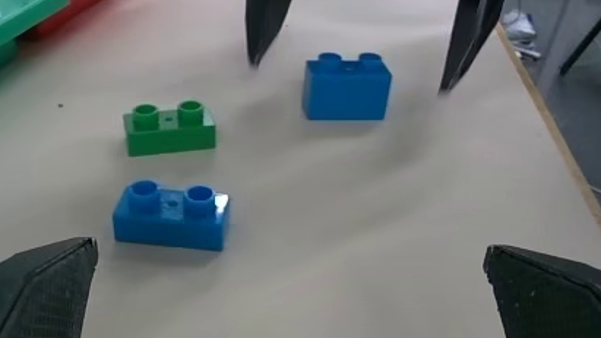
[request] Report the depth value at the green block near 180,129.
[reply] 0.21 m
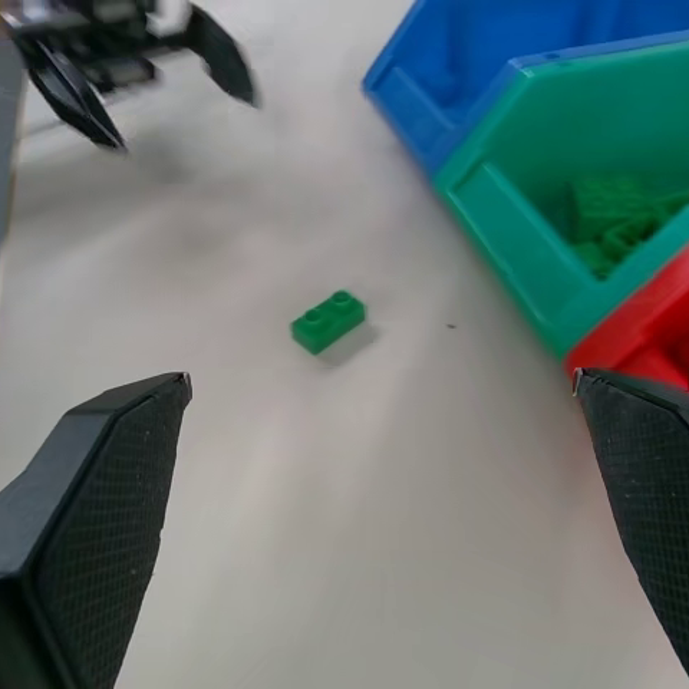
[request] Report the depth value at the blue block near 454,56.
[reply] 0.34 m
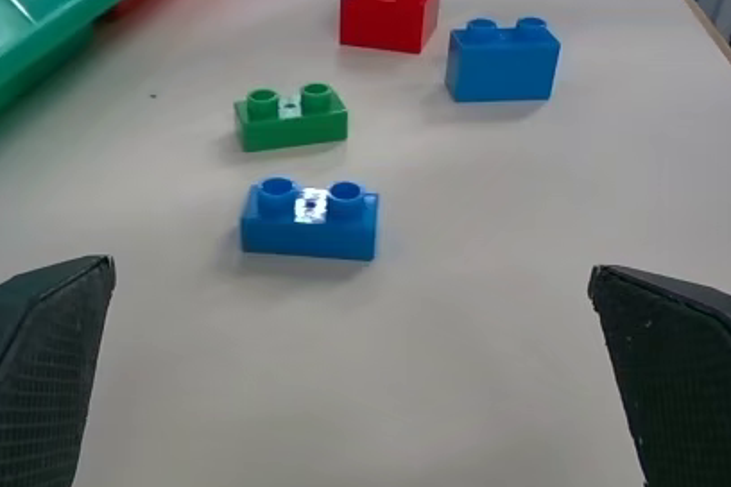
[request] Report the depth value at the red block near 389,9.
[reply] 0.26 m
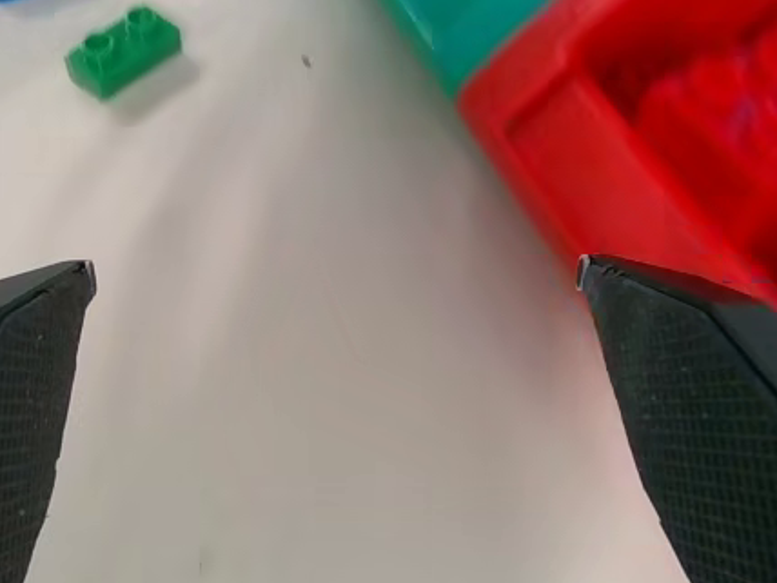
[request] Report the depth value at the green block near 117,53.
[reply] 0.21 m
